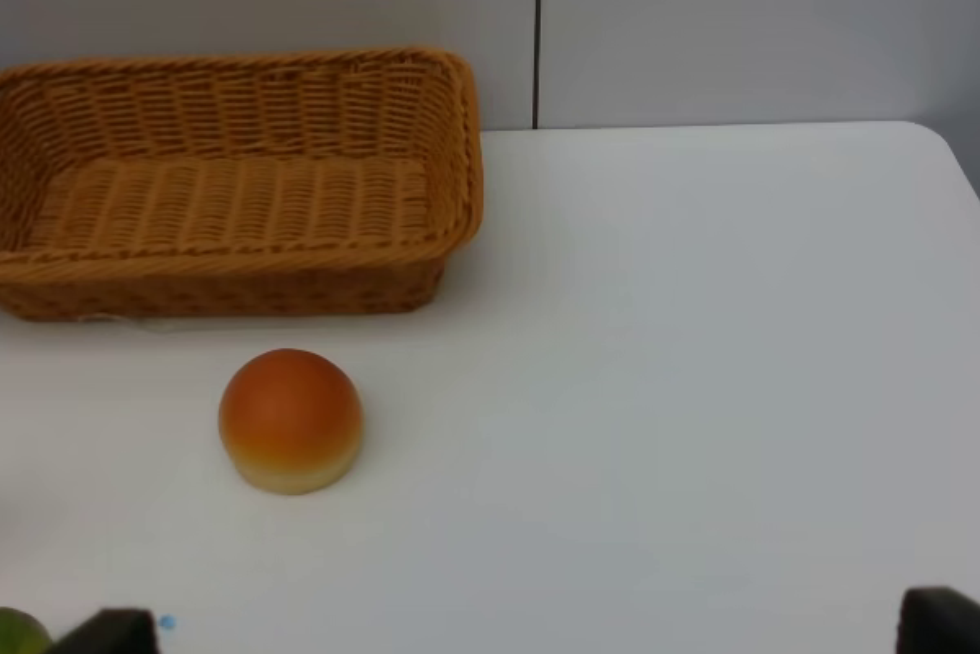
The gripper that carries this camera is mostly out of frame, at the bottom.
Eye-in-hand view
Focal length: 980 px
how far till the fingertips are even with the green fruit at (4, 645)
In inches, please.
about 7.9 inches
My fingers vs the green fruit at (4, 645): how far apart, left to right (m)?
left: 0.182 metres
